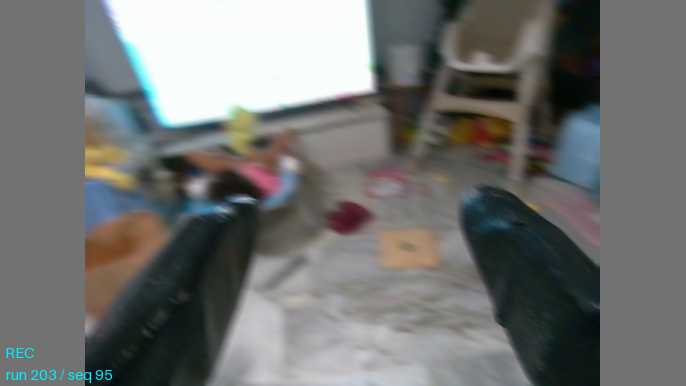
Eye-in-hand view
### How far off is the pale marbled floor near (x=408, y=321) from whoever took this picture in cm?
Roughly 95.7 centimetres

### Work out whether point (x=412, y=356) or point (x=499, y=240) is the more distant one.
Point (x=412, y=356)

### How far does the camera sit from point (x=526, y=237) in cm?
Roughly 6.9 centimetres

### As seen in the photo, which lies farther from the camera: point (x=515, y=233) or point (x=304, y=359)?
Point (x=304, y=359)

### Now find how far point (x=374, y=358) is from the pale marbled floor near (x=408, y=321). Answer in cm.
Roughly 14.6 centimetres

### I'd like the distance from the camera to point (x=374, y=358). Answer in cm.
Roughly 88.4 centimetres

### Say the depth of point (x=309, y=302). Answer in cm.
Roughly 105.9 centimetres

